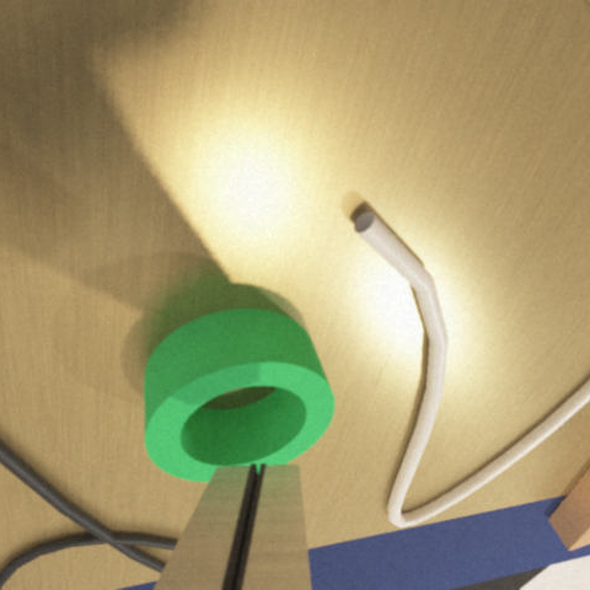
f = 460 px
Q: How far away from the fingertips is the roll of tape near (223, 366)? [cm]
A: 2.5
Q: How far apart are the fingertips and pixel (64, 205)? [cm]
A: 6.7
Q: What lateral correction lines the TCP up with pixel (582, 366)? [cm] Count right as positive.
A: +12.1
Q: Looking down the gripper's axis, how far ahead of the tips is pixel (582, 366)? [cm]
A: 9.2
